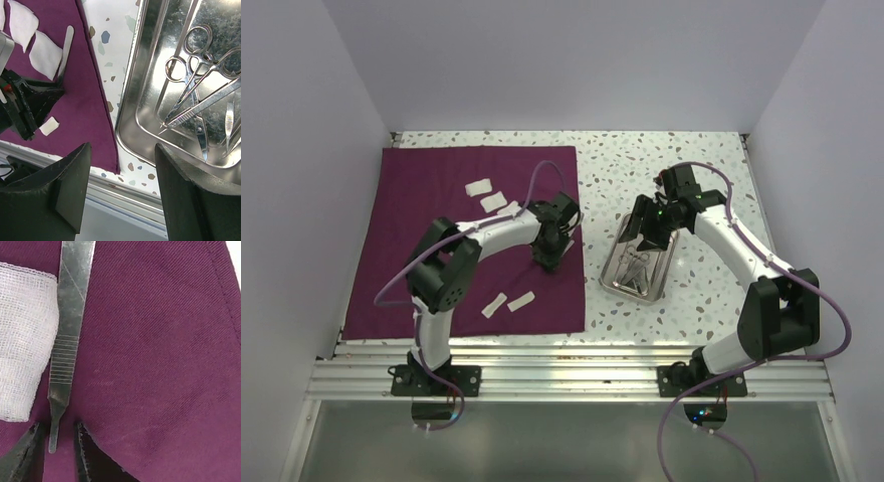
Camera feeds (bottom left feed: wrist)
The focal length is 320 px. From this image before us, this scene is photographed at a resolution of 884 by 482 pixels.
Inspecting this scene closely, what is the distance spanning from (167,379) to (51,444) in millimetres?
62

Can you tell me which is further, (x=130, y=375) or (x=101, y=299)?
(x=130, y=375)

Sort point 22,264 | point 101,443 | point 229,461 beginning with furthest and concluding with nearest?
point 229,461 > point 101,443 > point 22,264

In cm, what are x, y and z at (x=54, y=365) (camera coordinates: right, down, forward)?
(-2.6, 0.2, 12.6)

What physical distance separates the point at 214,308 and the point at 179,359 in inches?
0.94

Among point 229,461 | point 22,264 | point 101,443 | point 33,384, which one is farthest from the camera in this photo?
point 229,461

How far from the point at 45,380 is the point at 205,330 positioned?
0.066 m

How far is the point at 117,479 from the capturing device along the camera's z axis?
8.2cm

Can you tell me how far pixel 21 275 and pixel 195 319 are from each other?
6.5cm

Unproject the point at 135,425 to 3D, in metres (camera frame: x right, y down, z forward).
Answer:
(0.007, 0.030, 0.151)

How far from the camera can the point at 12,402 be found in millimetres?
129

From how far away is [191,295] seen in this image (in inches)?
4.73

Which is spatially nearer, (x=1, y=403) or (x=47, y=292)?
(x=47, y=292)

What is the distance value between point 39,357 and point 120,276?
0.137ft

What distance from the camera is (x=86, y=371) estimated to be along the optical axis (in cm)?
13.0

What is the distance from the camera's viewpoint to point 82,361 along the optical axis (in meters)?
0.127

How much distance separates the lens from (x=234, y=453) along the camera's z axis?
173 millimetres

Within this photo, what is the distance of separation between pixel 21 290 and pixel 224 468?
0.141 meters

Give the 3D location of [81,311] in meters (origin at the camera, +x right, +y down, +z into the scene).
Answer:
(-0.014, -0.018, 0.116)

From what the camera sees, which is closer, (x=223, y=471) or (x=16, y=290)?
(x=16, y=290)

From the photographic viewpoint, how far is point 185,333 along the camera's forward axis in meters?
0.129

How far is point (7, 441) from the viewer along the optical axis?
14.3 centimetres

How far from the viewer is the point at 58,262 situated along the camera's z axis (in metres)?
0.106
